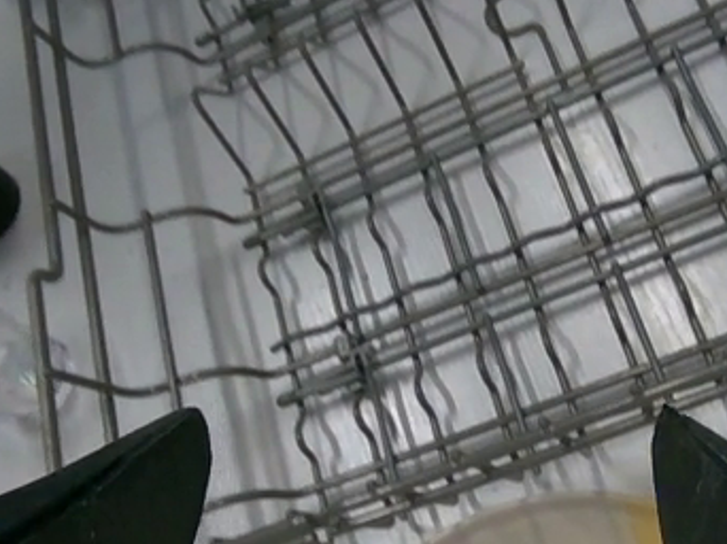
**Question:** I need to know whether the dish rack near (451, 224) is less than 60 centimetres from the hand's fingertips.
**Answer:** yes

